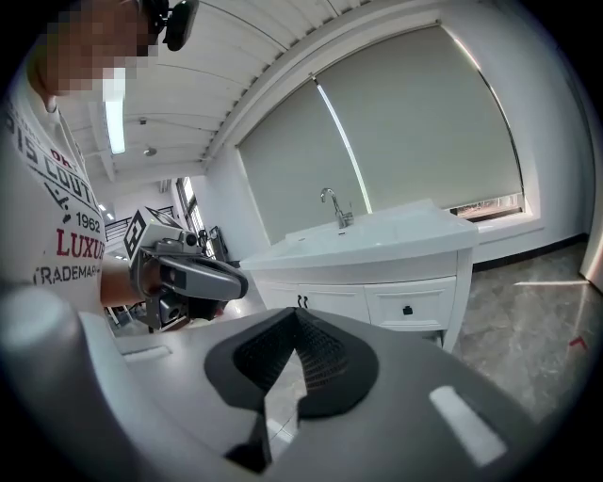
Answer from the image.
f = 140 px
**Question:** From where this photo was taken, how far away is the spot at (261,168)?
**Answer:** ~2.14 metres

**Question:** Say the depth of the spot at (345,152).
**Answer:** ~1.41 metres

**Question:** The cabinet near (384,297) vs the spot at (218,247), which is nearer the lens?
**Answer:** The cabinet near (384,297)

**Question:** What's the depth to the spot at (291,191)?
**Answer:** ~1.98 metres

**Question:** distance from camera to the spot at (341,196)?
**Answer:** ~1.62 metres

